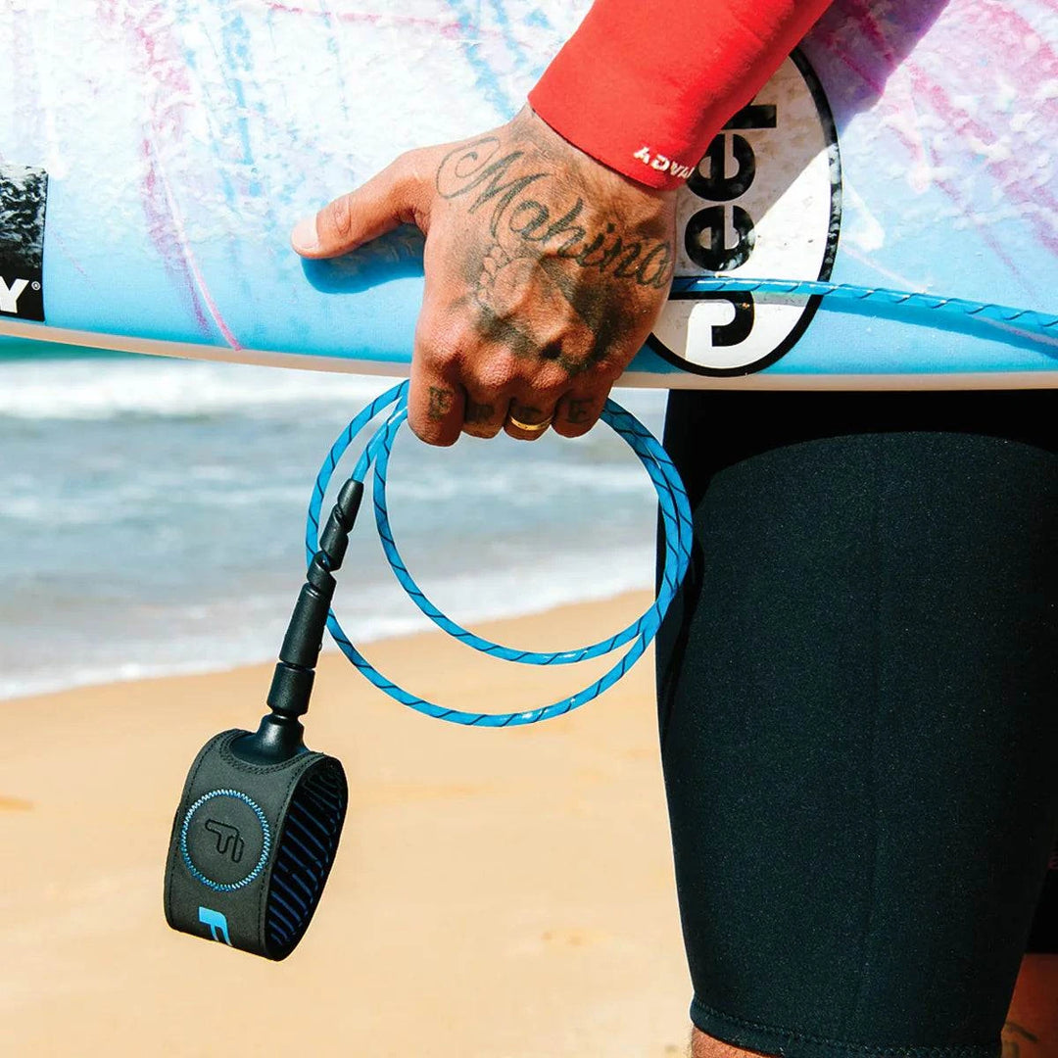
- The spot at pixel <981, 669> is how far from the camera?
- roughly 987 millimeters
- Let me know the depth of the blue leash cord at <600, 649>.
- roughly 1154 millimeters
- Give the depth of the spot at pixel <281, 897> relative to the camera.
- roughly 1042 millimeters
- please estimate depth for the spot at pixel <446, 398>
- roughly 981 millimeters
